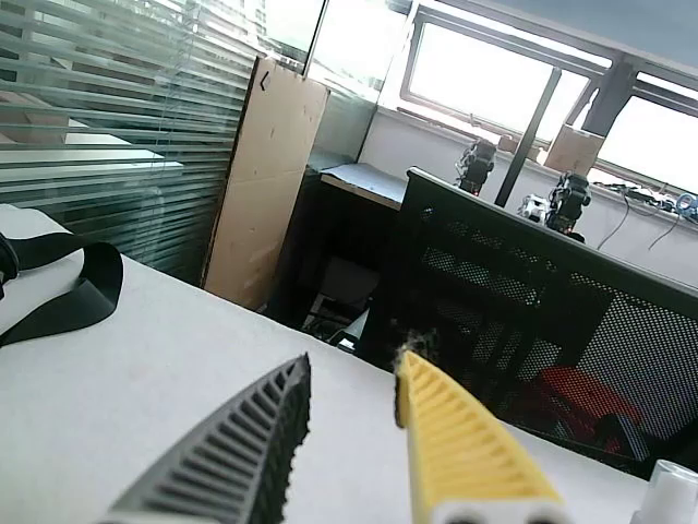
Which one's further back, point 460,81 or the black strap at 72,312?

point 460,81

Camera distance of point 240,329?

around 0.455 m

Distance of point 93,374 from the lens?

around 0.344 m

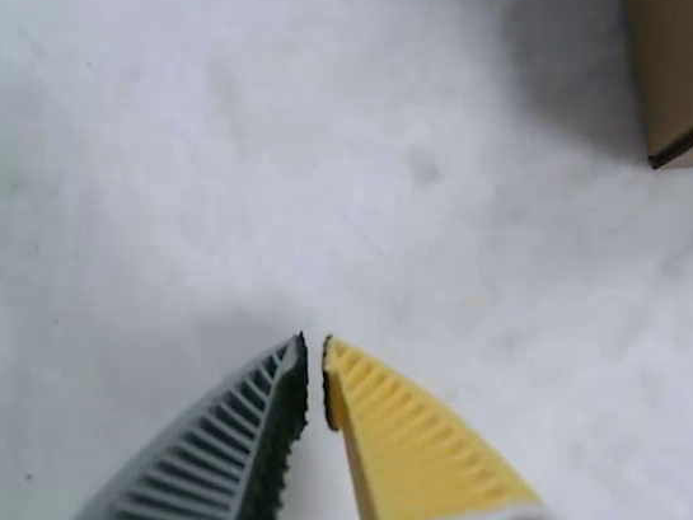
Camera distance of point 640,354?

around 0.166 m

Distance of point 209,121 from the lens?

around 0.179 m

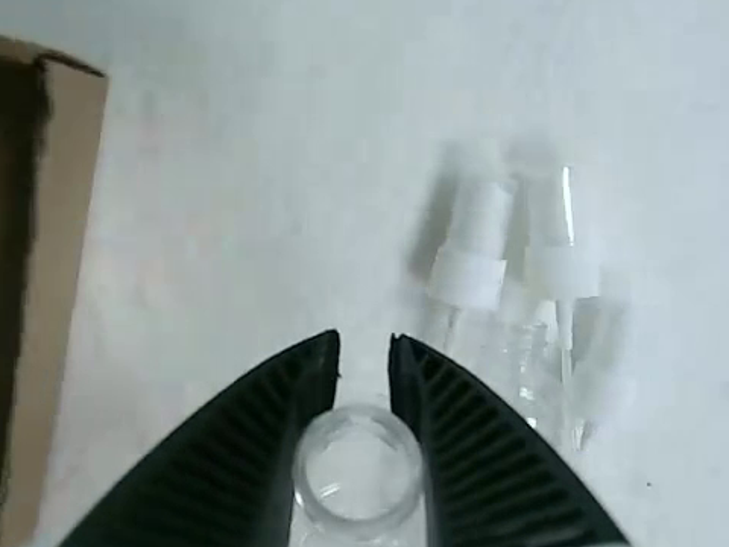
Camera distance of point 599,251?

around 0.229 m

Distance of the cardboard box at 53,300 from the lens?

around 0.191 m

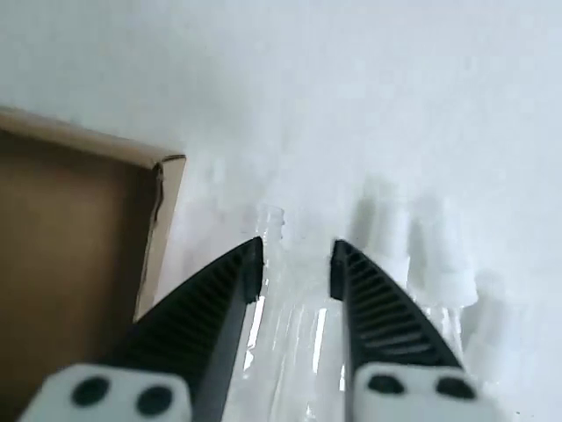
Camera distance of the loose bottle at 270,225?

around 0.197 m

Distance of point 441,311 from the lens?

around 0.206 m

